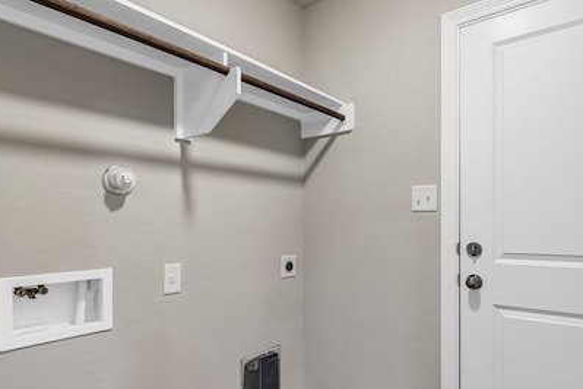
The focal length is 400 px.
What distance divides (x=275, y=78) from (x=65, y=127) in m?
0.78

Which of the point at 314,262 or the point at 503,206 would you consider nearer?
the point at 503,206

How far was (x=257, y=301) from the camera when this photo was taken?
1.89 metres

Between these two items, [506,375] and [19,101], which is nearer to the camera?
[19,101]

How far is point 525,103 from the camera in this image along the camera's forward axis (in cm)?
150

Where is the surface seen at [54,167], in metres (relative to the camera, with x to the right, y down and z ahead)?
(-0.72, -0.08, 1.29)

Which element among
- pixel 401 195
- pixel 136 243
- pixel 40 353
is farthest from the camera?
pixel 401 195

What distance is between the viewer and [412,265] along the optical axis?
5.79 ft

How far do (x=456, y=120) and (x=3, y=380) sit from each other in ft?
5.91

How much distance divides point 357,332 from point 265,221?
2.36ft

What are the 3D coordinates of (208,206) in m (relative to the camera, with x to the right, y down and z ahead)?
(-0.35, 0.06, 1.71)

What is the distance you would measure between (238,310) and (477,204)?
1135 millimetres

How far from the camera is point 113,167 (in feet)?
4.59

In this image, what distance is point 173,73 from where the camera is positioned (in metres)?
1.61

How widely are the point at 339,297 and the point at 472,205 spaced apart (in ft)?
2.64

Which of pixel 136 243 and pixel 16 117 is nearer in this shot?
pixel 16 117

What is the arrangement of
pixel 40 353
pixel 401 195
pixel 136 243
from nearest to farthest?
pixel 40 353 < pixel 136 243 < pixel 401 195

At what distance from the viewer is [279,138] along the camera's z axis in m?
2.06

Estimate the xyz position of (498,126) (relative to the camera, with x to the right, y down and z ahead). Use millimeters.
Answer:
(826, -264, 1561)

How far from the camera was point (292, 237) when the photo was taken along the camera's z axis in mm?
2106

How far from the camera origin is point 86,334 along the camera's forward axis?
1309mm

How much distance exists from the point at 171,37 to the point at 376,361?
1616mm

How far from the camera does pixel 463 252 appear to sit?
1.62 meters
